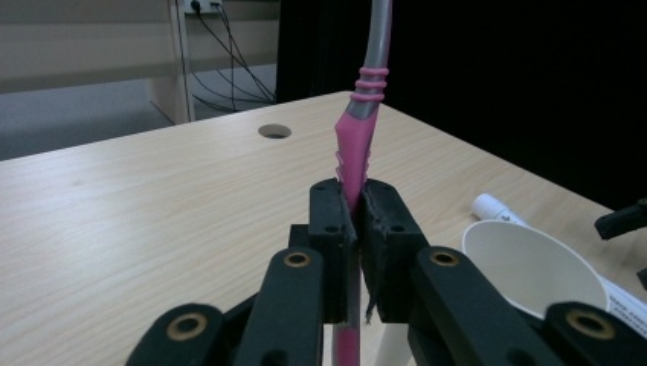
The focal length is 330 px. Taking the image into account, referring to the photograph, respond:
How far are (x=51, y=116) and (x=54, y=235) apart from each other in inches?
78.84

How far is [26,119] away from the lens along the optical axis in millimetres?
1734

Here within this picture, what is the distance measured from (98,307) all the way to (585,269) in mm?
315

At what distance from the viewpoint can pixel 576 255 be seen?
0.637 feet

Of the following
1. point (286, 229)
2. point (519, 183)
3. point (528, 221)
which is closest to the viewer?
point (286, 229)

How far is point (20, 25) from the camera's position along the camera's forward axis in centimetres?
117.1

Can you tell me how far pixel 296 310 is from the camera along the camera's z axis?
5.7cm

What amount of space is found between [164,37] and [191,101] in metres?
0.34

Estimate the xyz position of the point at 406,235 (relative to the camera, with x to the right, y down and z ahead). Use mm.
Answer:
(19, 12, 76)

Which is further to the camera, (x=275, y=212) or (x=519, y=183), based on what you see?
(x=519, y=183)

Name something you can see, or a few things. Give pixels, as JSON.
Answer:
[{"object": "pink handle", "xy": [351, 156]}]

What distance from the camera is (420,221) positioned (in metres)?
0.36

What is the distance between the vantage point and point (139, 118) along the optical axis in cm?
191.6

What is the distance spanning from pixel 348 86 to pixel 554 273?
4.368 feet

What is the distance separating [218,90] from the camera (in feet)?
7.11

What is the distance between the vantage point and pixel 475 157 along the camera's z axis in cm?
50.1

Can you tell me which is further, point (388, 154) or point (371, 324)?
point (388, 154)

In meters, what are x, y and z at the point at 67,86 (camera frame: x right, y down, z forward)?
(-1.044, -0.396, 1.345)
